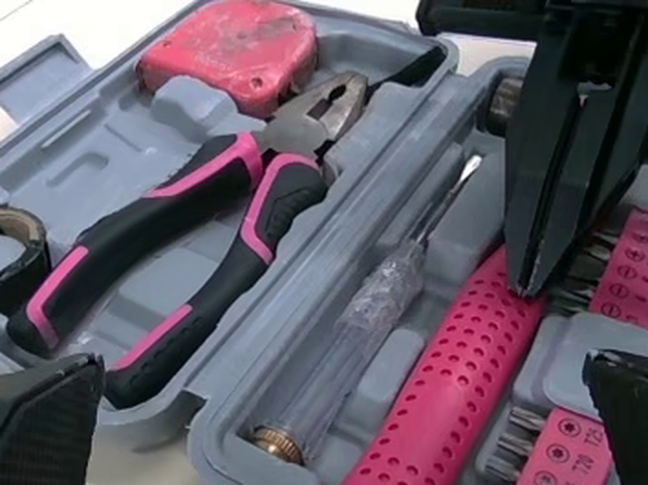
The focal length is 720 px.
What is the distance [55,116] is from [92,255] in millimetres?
86

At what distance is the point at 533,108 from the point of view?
0.20m

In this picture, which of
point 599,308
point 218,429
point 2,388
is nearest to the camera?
point 2,388

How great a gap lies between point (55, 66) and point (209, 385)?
16.6 centimetres

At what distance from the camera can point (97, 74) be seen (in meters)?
0.28

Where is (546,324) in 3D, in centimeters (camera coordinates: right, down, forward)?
(5.8, 2.2, 19.2)

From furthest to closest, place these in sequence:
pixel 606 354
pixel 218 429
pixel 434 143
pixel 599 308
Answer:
pixel 434 143, pixel 599 308, pixel 218 429, pixel 606 354

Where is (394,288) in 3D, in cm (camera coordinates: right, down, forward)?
(1.9, 1.3, 19.8)

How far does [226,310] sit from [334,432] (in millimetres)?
47

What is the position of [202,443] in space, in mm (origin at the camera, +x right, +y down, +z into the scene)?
(-28, 46, 162)

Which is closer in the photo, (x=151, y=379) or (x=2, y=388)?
(x=2, y=388)

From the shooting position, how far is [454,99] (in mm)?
259

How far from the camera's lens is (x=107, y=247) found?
215 millimetres

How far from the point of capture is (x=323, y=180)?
9.33 inches

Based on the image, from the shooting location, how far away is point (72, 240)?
225 millimetres

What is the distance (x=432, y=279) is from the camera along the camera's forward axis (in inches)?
8.24

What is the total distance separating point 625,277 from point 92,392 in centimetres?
15.3

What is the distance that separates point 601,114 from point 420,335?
0.07m

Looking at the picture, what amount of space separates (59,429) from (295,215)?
5.86 inches

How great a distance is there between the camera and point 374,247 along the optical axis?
21.0 cm

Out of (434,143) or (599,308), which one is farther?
(434,143)

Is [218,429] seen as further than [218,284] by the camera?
No

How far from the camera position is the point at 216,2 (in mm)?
321
